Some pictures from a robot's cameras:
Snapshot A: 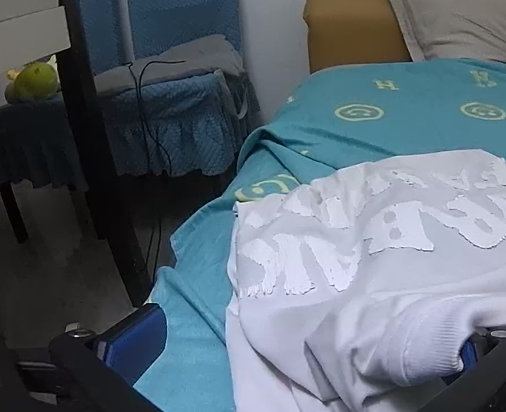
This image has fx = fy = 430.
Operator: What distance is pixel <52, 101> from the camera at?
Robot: 98.6 centimeters
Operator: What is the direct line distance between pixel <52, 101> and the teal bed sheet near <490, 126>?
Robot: 96.7 centimeters
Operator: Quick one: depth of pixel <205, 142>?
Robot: 99.0 centimeters
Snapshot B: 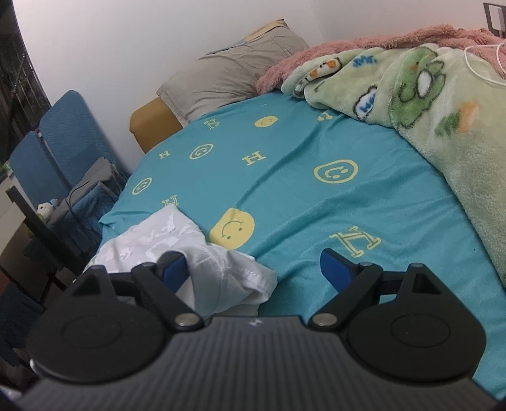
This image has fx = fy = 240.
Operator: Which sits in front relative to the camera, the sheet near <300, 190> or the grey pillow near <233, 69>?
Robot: the sheet
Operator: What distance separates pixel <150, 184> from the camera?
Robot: 61.4 centimeters
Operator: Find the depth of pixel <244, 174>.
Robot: 44.8 centimeters
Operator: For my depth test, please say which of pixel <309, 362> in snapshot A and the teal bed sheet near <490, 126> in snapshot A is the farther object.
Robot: the teal bed sheet near <490, 126> in snapshot A
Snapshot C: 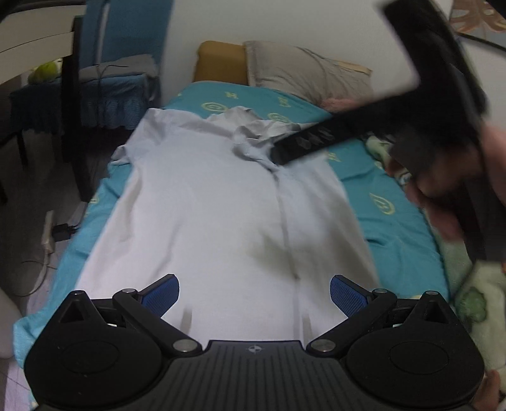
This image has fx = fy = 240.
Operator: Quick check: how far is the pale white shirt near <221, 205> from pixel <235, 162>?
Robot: 11.5 centimeters
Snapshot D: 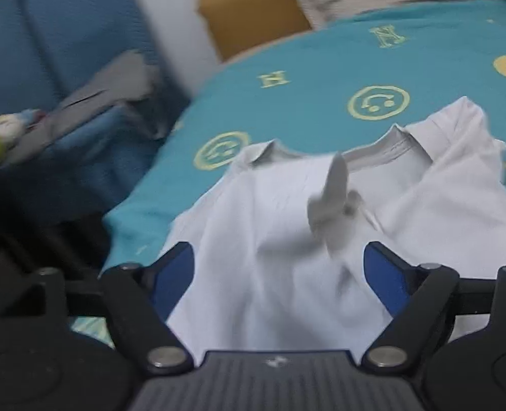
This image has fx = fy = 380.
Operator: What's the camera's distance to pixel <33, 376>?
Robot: 5.2 centimeters
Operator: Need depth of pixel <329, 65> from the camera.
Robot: 54.9 centimeters
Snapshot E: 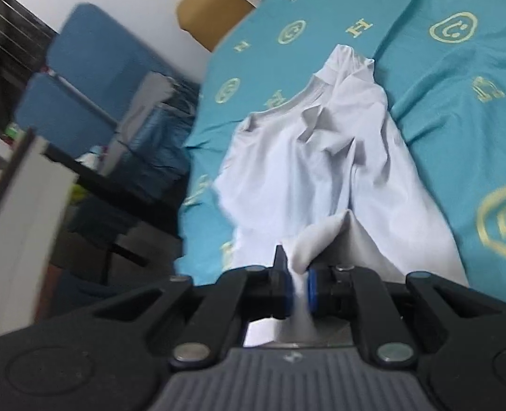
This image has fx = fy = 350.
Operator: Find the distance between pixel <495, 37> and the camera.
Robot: 32.0 centimeters
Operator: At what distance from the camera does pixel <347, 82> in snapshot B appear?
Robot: 47.0 centimeters
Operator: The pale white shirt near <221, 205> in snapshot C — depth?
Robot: 32.1 centimeters
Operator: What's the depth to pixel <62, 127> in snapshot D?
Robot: 84.3 centimeters
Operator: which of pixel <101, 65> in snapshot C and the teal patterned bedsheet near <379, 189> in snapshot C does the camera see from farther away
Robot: pixel <101, 65> in snapshot C
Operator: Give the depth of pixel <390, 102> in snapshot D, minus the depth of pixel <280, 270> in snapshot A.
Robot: 14.9 centimeters
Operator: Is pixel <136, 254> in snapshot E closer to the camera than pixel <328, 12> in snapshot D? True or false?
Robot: false
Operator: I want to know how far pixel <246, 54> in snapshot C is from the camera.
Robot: 89.9 centimeters
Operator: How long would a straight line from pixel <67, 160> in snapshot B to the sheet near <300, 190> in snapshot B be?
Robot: 136.8 centimeters
